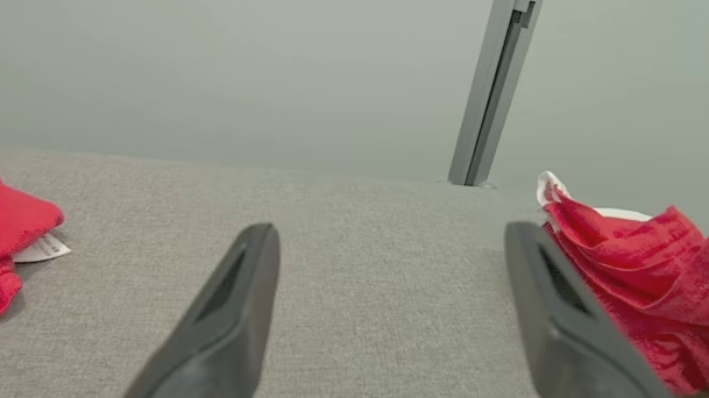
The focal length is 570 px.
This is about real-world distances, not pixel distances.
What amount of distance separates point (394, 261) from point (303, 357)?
0.333 feet

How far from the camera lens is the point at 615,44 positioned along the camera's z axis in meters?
0.742

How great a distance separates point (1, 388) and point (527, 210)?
36.8 cm

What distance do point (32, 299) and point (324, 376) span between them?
145 mm

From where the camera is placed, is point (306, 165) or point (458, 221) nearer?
point (458, 221)

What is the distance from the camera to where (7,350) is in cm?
25.7

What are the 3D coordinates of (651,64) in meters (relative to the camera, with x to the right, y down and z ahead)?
(0.412, -0.187, 0.760)

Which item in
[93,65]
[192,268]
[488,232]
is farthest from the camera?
[93,65]

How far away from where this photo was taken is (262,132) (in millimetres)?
738

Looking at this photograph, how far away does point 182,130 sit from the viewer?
724 millimetres

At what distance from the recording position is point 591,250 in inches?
11.72

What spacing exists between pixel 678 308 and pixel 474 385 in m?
0.103

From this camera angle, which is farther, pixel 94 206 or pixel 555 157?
pixel 555 157

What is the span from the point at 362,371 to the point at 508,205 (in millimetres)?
247

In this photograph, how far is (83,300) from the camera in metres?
0.290

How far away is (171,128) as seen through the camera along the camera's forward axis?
0.721 metres

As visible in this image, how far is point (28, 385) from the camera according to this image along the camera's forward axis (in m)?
0.244

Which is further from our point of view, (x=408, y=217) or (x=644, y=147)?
(x=644, y=147)

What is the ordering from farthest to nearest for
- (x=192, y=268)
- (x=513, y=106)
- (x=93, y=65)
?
(x=513, y=106) > (x=93, y=65) > (x=192, y=268)

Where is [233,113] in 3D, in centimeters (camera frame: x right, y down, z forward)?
(-15.2, -10.7, 72.1)

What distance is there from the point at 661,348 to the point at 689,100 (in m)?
0.651

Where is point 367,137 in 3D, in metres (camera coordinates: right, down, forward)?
(0.015, -0.082, 0.764)

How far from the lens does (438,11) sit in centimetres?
68.9
